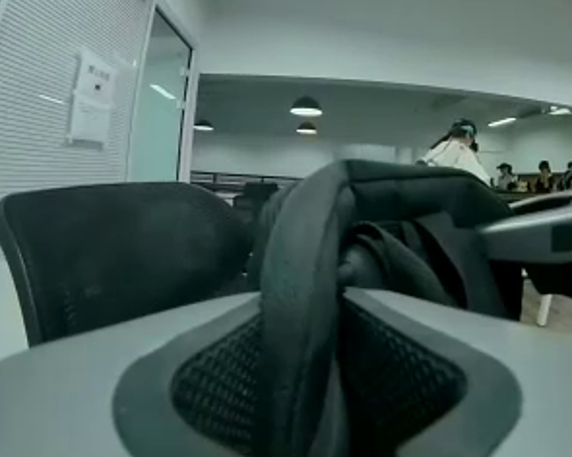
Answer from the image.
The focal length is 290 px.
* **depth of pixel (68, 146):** 126.0 centimeters
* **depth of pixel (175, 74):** 234.4 centimeters
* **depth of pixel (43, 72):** 96.9 centimeters
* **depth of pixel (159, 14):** 179.6 centimeters
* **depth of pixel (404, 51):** 247.9 centimeters
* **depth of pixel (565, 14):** 209.2 centimeters
